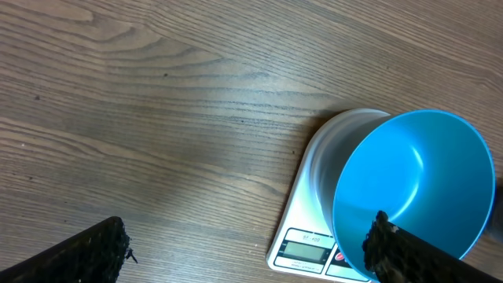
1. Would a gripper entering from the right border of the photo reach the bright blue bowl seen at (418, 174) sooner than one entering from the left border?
yes
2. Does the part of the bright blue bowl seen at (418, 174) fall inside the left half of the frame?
no
